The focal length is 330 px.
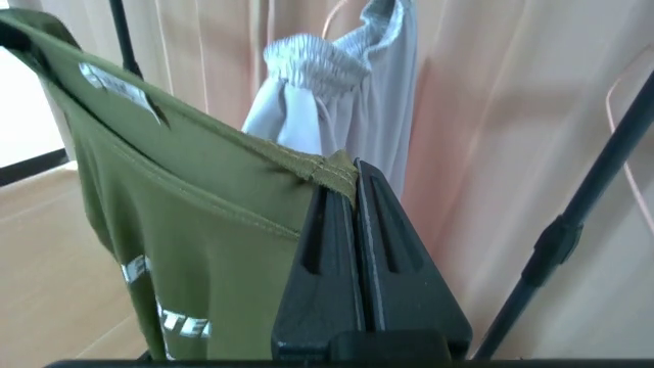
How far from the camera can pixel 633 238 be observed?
572 millimetres

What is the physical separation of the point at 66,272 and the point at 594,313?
151.6 cm

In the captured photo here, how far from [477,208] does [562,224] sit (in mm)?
340

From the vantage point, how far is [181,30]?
75.9 cm

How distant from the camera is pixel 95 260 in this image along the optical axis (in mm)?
1176

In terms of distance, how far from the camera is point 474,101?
574 mm

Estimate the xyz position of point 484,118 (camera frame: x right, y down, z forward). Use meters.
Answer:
(0.275, -0.117, 0.581)

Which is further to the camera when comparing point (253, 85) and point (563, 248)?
point (253, 85)

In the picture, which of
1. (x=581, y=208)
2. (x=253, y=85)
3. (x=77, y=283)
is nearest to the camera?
(x=581, y=208)

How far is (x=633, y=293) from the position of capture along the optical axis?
2.033 ft

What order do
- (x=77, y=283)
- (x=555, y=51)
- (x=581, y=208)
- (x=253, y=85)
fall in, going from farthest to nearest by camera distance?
(x=77, y=283), (x=253, y=85), (x=555, y=51), (x=581, y=208)

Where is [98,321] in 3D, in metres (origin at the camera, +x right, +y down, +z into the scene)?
(-0.705, 0.420, 1.006)

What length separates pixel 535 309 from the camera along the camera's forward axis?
717mm

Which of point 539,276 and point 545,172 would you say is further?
point 545,172

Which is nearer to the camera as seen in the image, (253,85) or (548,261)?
(548,261)

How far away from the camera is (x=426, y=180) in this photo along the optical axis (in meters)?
0.70

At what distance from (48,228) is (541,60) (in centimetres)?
164.6

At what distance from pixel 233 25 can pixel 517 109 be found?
0.57 metres

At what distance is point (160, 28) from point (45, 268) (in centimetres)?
96.2

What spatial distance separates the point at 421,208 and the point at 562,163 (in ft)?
0.91

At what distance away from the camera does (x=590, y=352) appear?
2.296ft

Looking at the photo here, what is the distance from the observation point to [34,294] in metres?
1.06

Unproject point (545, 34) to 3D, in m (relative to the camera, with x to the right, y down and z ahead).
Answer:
(0.320, -0.222, 0.486)
